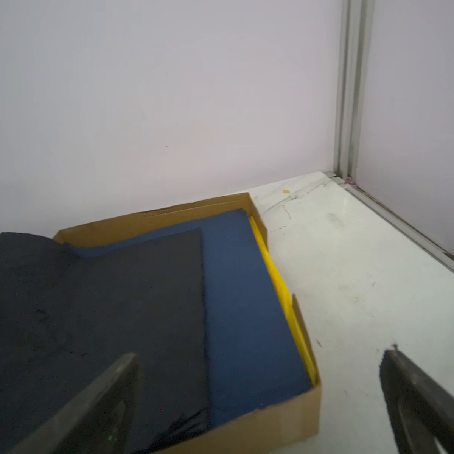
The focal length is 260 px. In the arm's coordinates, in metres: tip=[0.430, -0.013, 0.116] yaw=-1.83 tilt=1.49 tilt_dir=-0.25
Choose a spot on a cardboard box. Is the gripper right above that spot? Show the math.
Cardboard box: pixel (282, 424)
Going straight down, the gripper lands at: (270, 440)
Offset right in the picture: about 0.006 m
Offset up in the picture: about 0.008 m
Picture right, in the arm's axes = (cos(yaw), sin(yaw)) = (cos(-1.83), sin(-1.83)) = (-0.256, -0.967)
Picture up, in the arm's axes = (-sin(yaw), cos(yaw)) = (0.967, -0.256)
Move = offset right * picture right + offset up * picture up = 0.006 * (-0.256, -0.967) + 0.008 * (0.967, -0.256) = (0.006, -0.008) m
Target = tip + move = (0.430, -0.013) + (0.006, -0.008) = (0.436, -0.021) m
Length of the move = sqrt(0.006^2 + (-0.008)^2) = 0.010 m
Lined up (within 0.02 m)? 0.010 < 0.02, so yes
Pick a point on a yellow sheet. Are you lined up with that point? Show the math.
Yellow sheet: pixel (284, 297)
Going straight down, the gripper lands at: (270, 440)
Offset right in the picture: about 0.015 m
Offset up in the picture: about 0.083 m
Picture right, in the arm's axes = (cos(yaw), sin(yaw)) = (cos(-1.83), sin(-1.83)) = (-0.256, -0.967)
Picture up, in the arm's axes = (-sin(yaw), cos(yaw)) = (0.967, -0.256)
Move = offset right * picture right + offset up * picture up = 0.015 * (-0.256, -0.967) + 0.083 * (0.967, -0.256) = (0.076, -0.036) m
Target = tip + move = (0.430, -0.013) + (0.076, -0.036) = (0.506, -0.049) m
Length of the move = sqrt(0.076^2 + (-0.036)^2) = 0.084 m
Lined up (within 0.02 m)? 0.084 >= 0.02, so no
